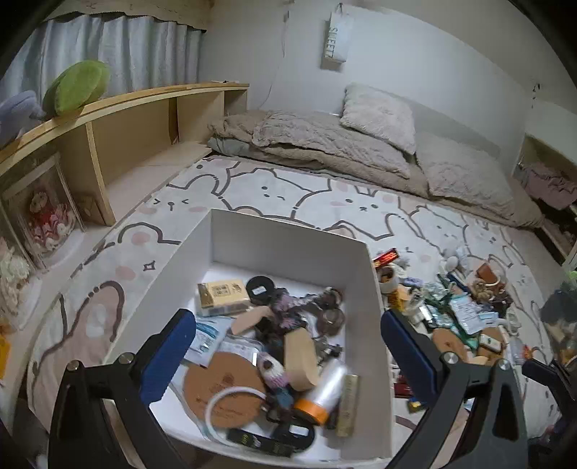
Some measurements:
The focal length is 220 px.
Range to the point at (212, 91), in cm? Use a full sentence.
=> The point at (212, 91) appears at a camera distance of 68.0 cm.
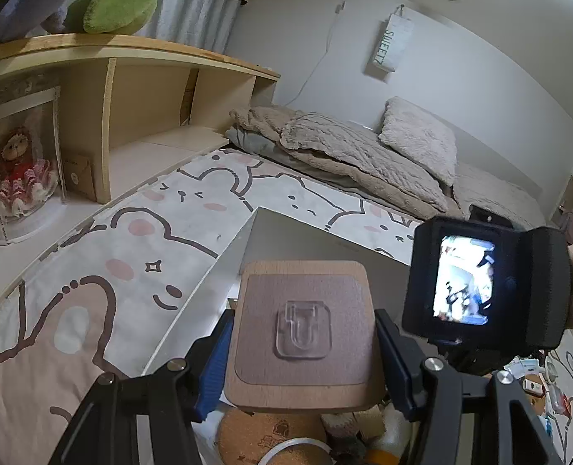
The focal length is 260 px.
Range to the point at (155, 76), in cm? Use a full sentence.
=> The point at (155, 76) appears at a camera distance of 62.9 cm.
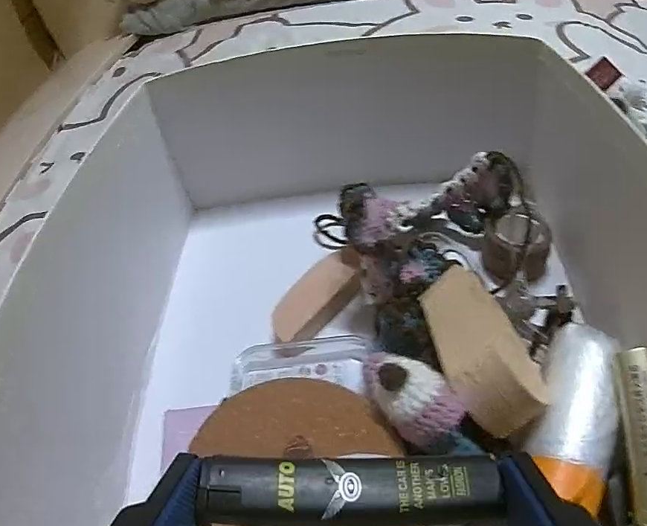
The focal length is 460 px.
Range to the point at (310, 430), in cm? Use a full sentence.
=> The point at (310, 430) appears at a camera distance of 17.6 cm.
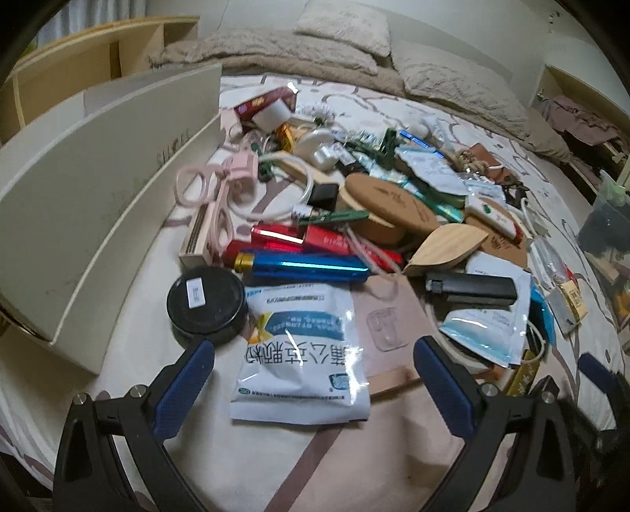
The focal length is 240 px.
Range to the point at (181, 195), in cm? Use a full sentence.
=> The point at (181, 195) appears at a camera distance of 13.1 cm.
